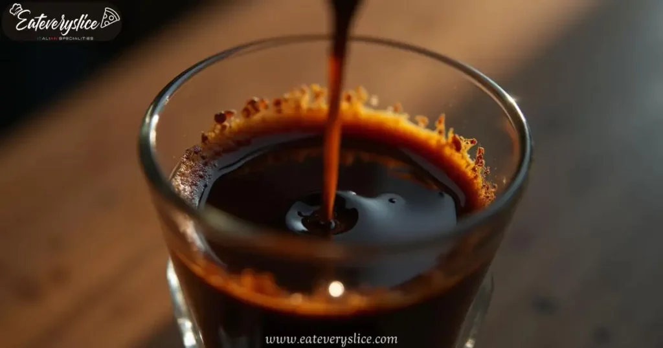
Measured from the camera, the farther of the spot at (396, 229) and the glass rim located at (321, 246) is the spot at (396, 229).
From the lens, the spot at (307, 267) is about 0.147 metres away.
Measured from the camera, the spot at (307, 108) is 0.214 metres away.
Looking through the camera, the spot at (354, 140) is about 0.205 metres away.
